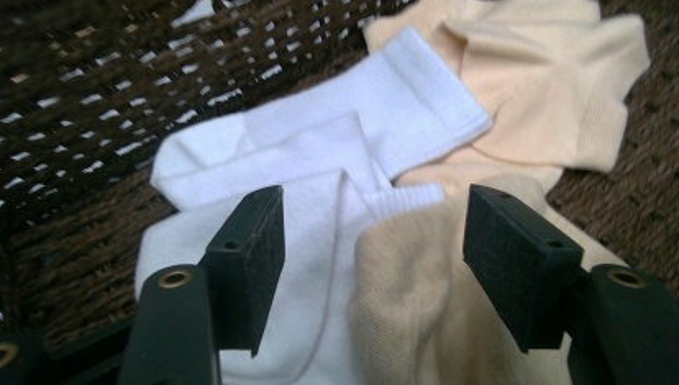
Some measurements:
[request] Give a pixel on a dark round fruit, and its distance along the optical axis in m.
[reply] I don't see any dark round fruit in this image.
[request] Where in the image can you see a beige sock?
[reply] [417, 323]
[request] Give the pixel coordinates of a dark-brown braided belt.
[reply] I can't find the dark-brown braided belt in this picture.
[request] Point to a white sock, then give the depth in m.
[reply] [318, 151], 0.148 m
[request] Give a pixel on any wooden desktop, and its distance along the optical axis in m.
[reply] I don't see any wooden desktop in this image.
